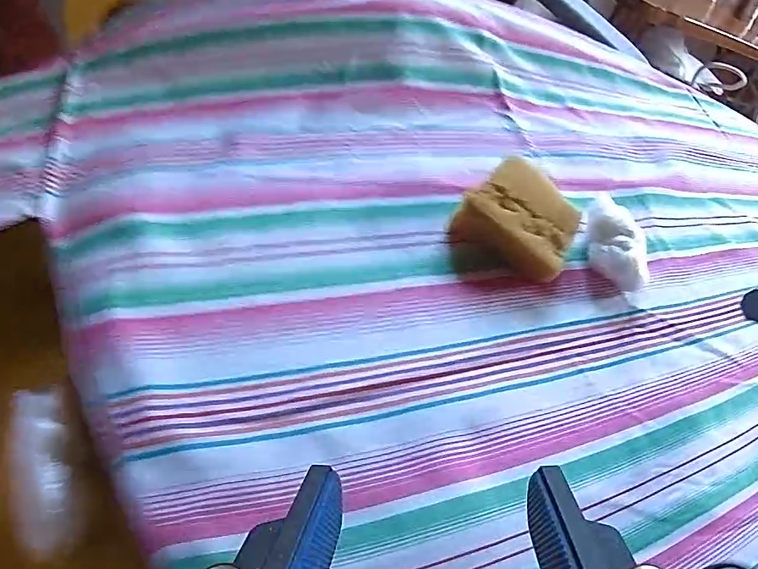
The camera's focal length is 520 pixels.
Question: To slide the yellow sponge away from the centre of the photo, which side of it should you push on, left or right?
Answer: left

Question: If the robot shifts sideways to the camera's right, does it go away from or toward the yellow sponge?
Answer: toward

